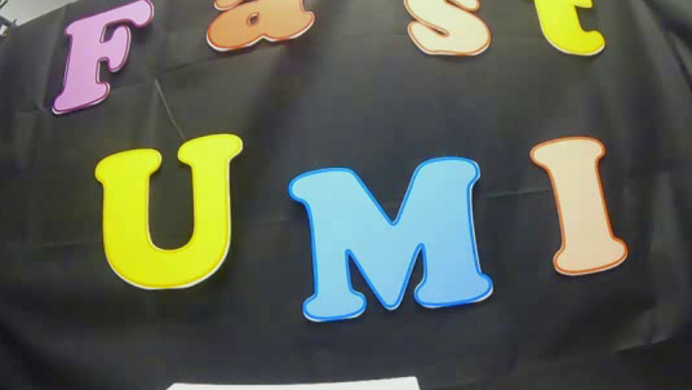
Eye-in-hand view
the spot at pixel (81,211) z-depth:
725 mm
the spot at pixel (382,221) camera range:
723 mm
the spot at pixel (588,9) camera depth:
812 mm
measured depth of the spot at pixel (582,193):
715 mm
the spot at pixel (599,328) depth:
651 mm
the spot at pixel (585,233) distance to camera:
698 mm
real distance the spot at pixel (81,211) to the spot at pixel (382,221):
605 mm
